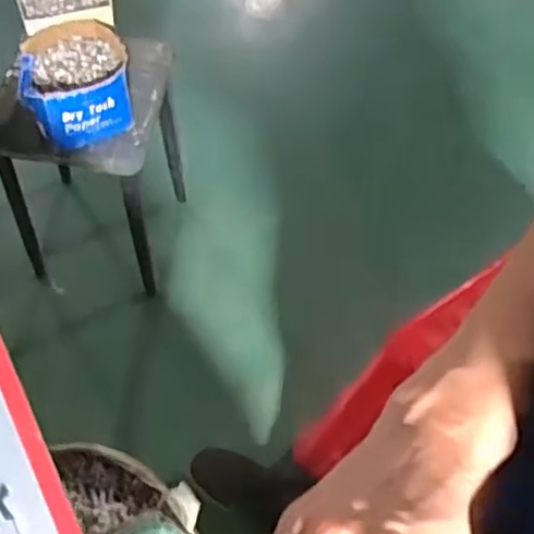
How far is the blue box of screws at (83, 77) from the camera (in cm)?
109.5
